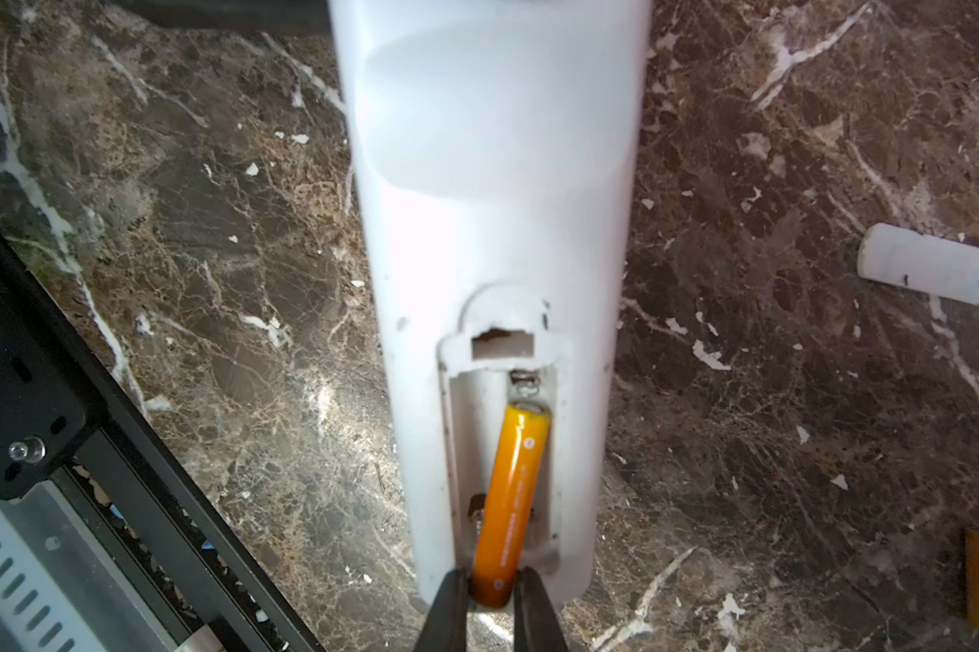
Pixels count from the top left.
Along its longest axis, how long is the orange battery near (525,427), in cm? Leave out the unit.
4.5
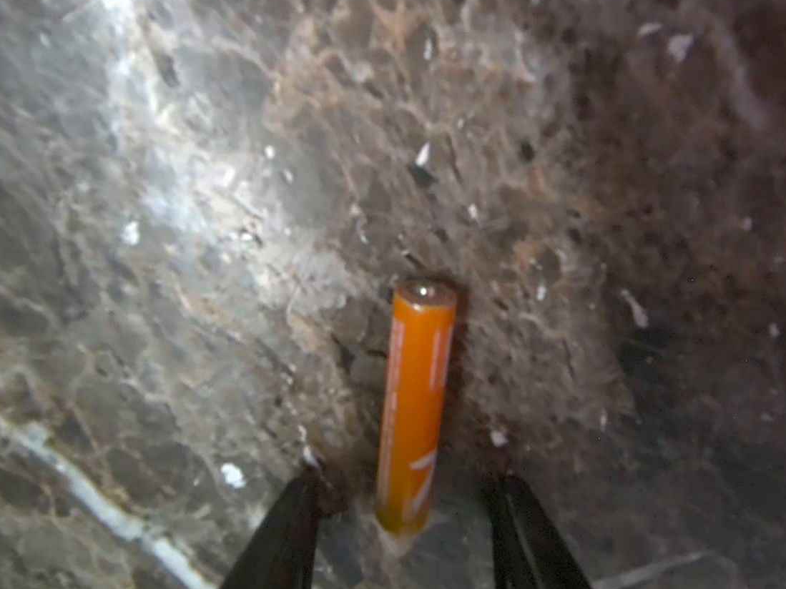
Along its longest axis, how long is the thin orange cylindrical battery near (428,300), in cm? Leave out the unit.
4.6
